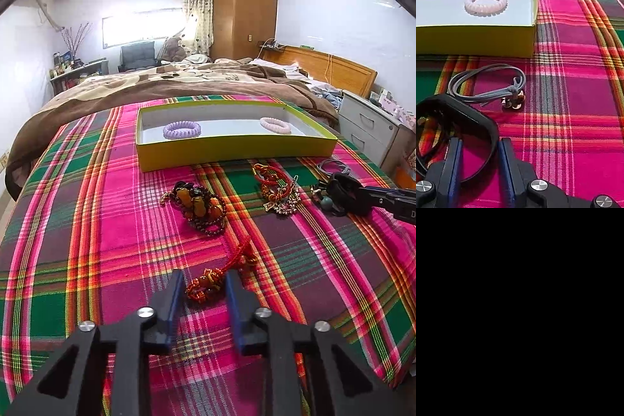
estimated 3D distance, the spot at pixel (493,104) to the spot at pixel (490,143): 3 cm.
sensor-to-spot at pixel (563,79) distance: 17 cm.
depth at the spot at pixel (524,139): 14 cm.
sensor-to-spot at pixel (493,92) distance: 14 cm.
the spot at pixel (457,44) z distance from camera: 17 cm.
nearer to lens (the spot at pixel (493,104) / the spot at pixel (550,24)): The spot at pixel (493,104).
